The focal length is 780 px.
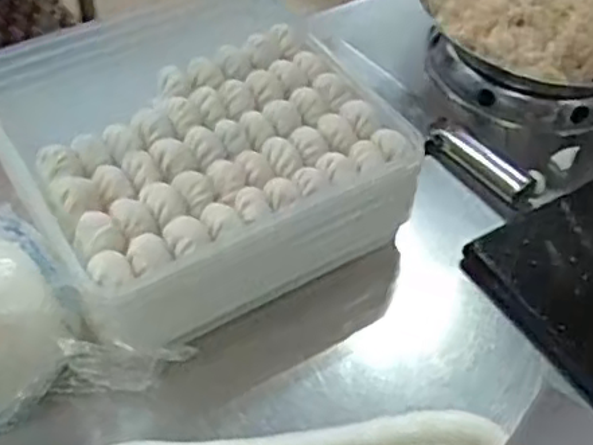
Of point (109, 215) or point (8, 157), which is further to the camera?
point (8, 157)

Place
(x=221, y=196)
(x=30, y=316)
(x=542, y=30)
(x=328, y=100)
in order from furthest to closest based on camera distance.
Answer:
(x=542, y=30), (x=328, y=100), (x=221, y=196), (x=30, y=316)

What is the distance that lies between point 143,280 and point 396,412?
0.748 ft

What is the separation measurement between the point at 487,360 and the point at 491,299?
58 millimetres

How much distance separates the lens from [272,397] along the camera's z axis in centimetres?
60.9

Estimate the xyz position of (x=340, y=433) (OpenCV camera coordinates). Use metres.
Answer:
(0.034, 0.159, 0.590)

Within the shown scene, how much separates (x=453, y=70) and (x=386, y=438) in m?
0.484

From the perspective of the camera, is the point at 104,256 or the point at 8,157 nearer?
the point at 104,256

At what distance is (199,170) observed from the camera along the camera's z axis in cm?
65.2

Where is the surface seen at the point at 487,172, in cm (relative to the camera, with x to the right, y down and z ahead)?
(19.1, -5.0, 77.8)

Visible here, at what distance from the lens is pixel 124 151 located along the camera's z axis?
635 millimetres

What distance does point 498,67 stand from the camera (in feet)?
2.617

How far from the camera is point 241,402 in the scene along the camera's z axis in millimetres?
616

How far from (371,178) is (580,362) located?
0.737 ft

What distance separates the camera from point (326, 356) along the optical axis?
0.640m

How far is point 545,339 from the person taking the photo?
2.126 ft

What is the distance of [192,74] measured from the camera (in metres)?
0.713

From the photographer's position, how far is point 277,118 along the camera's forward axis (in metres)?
0.673

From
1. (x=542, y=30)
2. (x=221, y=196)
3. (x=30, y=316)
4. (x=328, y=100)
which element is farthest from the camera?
(x=542, y=30)

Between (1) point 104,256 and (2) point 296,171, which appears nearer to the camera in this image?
(1) point 104,256

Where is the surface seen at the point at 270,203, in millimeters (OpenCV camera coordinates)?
(-20, -15, 604)

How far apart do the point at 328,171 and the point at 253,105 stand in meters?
0.105

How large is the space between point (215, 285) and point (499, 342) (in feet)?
0.800
